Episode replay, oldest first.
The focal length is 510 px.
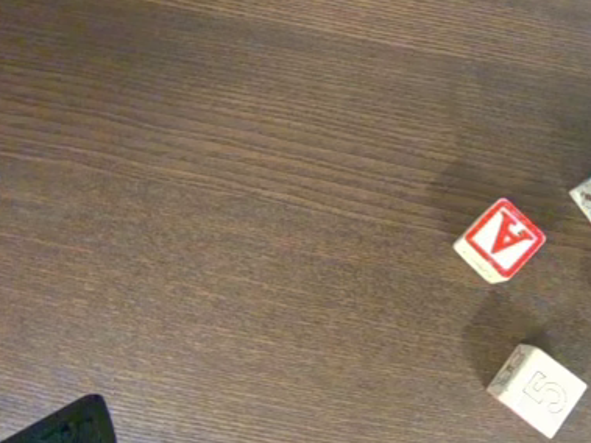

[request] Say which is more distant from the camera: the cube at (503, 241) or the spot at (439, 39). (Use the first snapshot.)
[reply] The spot at (439, 39)
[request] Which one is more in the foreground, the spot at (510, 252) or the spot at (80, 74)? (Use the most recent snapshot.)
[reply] The spot at (510, 252)
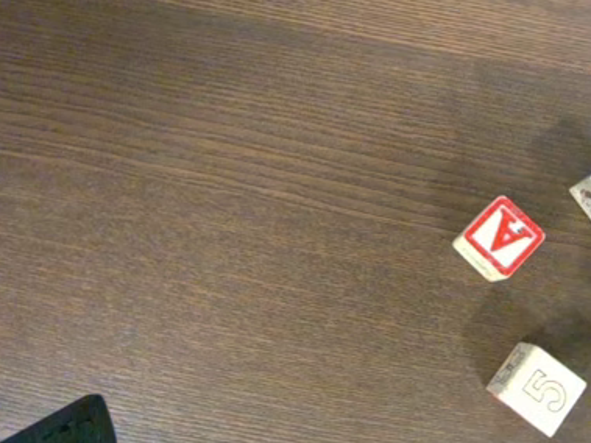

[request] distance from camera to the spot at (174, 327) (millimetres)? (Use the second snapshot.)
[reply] 277mm
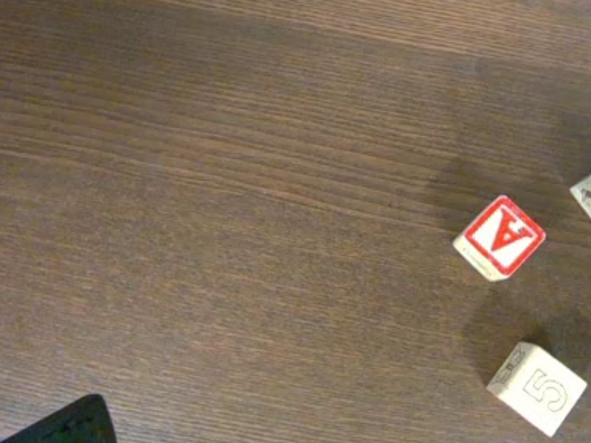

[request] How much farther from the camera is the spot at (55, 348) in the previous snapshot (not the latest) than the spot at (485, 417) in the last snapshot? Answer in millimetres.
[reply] 38mm
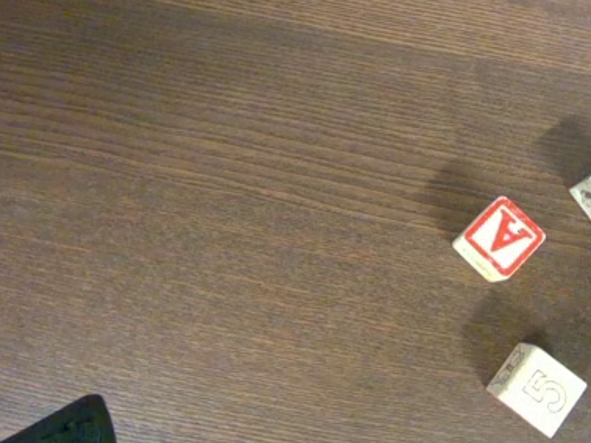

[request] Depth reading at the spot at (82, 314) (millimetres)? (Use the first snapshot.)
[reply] 287mm
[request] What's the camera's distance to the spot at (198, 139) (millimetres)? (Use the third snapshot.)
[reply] 296mm
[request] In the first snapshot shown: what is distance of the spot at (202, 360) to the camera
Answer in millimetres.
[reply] 273mm
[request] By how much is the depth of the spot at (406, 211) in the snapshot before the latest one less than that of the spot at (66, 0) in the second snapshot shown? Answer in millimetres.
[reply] 53mm
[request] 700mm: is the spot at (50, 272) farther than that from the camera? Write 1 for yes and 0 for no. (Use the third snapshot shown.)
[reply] 0
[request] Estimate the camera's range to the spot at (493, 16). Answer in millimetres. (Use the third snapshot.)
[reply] 286mm
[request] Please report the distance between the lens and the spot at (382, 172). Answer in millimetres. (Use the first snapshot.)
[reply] 279mm
